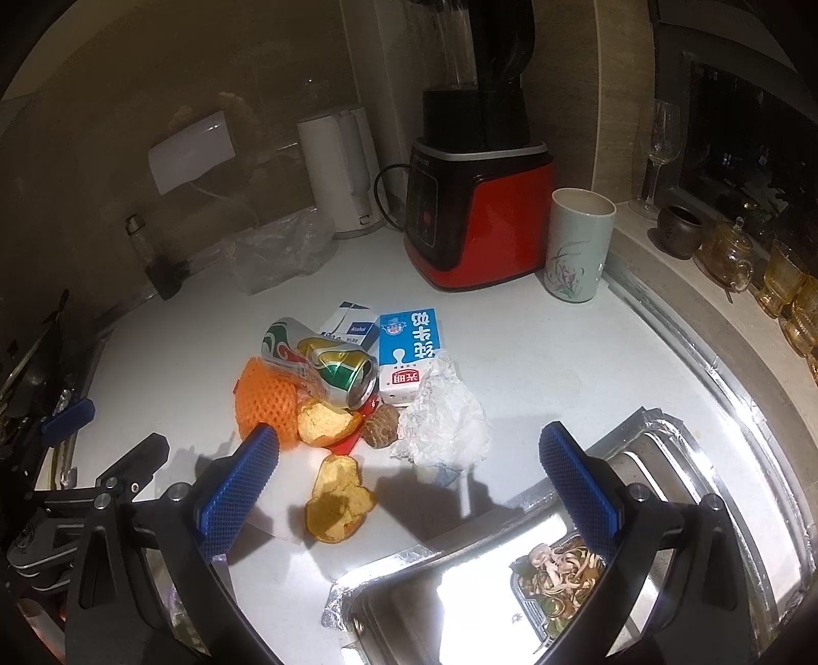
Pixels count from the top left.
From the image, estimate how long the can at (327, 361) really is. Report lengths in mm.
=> 125 mm
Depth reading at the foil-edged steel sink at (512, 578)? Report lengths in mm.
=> 198 mm
